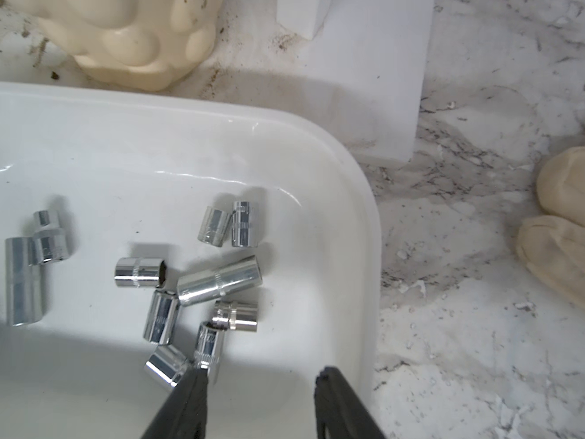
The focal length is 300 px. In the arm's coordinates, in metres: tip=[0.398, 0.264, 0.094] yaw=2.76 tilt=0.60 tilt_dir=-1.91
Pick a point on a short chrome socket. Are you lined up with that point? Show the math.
Short chrome socket: at (137, 271)
Spot straight below the gripper: (258, 330)
Offset right in the picture ≈ -0.069 m
Offset up in the picture ≈ 0.032 m
Picture right, in the arm's axes = (cos(yaw), sin(yaw)) = (cos(2.76), sin(2.76)) = (-0.928, 0.372)
Picture up, in the arm's axes = (-sin(yaw), cos(yaw)) = (-0.372, -0.928)
Move = offset right * picture right + offset up * picture up = -0.069 * (-0.928, 0.372) + 0.032 * (-0.372, -0.928) = (0.052, -0.055) m
Goal = tip + move = (0.398, 0.264) + (0.052, -0.055) = (0.450, 0.209) m
Length of the move = sqrt(0.052^2 + (-0.055)^2) = 0.076 m
Lined up (within 0.02 m)? 0.076 >= 0.02, so no
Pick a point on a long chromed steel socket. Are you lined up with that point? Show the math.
Long chromed steel socket: at (211, 284)
Spot straight below the gripper: (258, 330)
Offset right in the picture ≈ -0.026 m
Offset up in the picture ≈ 0.025 m
Picture right, in the arm's axes = (cos(yaw), sin(yaw)) = (cos(2.76), sin(2.76)) = (-0.928, 0.372)
Picture up, in the arm's axes = (-sin(yaw), cos(yaw)) = (-0.372, -0.928)
Move = offset right * picture right + offset up * picture up = -0.026 * (-0.928, 0.372) + 0.025 * (-0.372, -0.928) = (0.015, -0.033) m
Goal = tip + move = (0.398, 0.264) + (0.015, -0.033) = (0.413, 0.231) m
Length of the move = sqrt(0.015^2 + (-0.033)^2) = 0.036 m
Lined up (within 0.02 m)? 0.036 >= 0.02, so no
